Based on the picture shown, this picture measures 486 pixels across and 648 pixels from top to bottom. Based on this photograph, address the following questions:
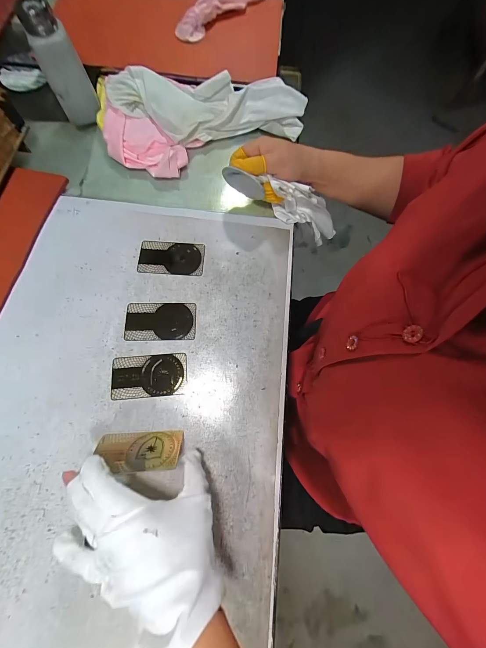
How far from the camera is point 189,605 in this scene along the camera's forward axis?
7.06 inches

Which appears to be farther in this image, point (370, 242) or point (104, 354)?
point (370, 242)

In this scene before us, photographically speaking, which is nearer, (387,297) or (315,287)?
(387,297)

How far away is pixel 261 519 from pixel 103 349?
10.04 inches

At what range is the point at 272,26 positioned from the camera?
1.784 ft

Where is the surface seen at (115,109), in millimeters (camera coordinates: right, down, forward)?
(-196, -330, 407)

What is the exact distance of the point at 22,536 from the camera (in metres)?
0.26

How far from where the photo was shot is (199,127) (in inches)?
16.02

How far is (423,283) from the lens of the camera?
17.5 centimetres

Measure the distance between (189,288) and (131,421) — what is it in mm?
172

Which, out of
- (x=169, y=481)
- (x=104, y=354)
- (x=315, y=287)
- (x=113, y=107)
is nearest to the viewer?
(x=169, y=481)

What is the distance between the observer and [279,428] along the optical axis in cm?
29.6

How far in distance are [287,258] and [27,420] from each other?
1.195 feet

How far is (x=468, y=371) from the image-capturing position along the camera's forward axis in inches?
5.44

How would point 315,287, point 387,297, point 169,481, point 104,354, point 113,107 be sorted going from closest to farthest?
1. point 387,297
2. point 169,481
3. point 104,354
4. point 113,107
5. point 315,287

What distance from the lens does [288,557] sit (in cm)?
90.8

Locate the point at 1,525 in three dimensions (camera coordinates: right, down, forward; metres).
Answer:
(-0.238, 0.200, 0.262)

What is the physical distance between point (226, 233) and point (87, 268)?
19.2cm

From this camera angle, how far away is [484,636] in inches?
4.76

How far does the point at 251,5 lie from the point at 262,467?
73.6cm

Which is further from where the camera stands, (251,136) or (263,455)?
(251,136)

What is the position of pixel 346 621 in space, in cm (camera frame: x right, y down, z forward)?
(33.8, 97.2, 86.2)

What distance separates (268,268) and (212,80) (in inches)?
12.36
